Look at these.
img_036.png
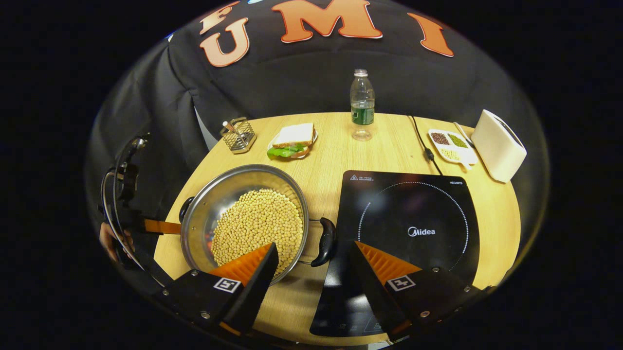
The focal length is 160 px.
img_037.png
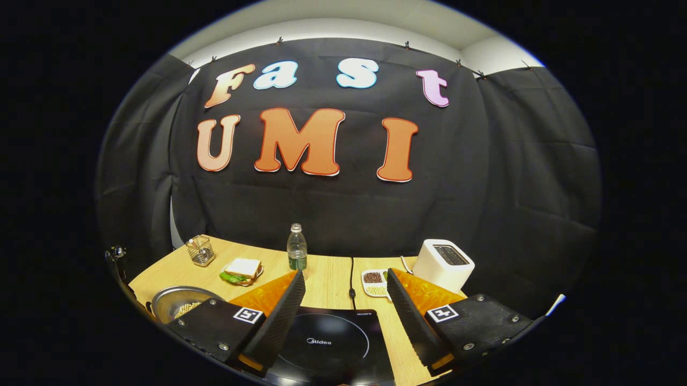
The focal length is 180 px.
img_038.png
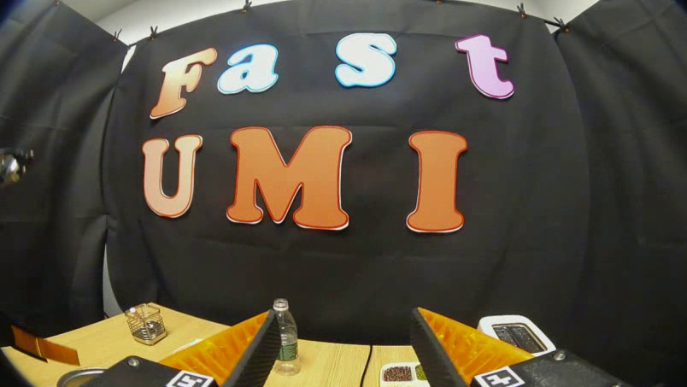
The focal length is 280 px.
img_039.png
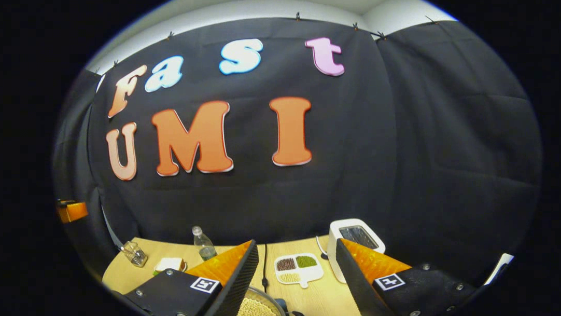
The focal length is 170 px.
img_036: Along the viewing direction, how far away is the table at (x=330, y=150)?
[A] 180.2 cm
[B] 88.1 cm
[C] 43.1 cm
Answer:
C
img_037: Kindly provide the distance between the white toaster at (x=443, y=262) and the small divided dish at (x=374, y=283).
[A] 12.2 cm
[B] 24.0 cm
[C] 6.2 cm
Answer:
B
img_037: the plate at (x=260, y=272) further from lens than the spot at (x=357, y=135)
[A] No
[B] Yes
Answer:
A
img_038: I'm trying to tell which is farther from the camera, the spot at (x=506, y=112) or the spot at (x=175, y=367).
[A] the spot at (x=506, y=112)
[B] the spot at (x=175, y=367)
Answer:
A
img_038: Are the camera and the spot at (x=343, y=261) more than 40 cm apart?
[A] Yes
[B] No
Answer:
A
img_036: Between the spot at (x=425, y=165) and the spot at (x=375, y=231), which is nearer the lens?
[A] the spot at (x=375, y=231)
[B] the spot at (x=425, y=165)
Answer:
A
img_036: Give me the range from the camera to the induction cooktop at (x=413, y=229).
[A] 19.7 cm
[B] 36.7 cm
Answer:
A
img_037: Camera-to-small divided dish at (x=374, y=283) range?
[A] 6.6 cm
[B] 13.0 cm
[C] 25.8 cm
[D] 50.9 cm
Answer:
D
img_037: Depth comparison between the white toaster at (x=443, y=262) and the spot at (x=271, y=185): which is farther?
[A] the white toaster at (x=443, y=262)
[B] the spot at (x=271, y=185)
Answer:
B
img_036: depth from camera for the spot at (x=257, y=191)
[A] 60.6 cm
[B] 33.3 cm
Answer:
B
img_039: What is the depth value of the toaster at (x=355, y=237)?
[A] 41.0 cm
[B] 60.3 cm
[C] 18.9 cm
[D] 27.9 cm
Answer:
A
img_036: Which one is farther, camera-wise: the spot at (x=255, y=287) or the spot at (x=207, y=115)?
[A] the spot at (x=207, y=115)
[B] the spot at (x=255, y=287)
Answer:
A
